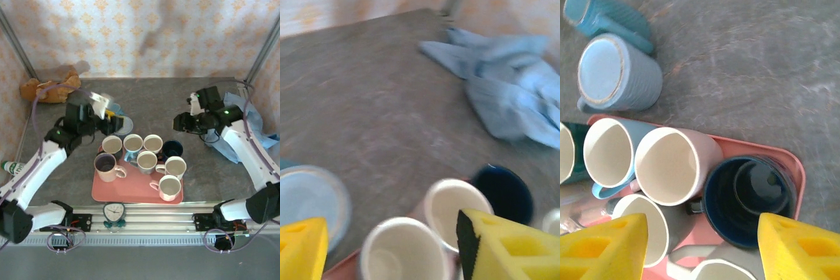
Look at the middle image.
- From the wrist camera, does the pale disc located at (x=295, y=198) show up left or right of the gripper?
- left
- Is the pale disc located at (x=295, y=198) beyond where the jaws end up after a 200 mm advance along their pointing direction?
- no
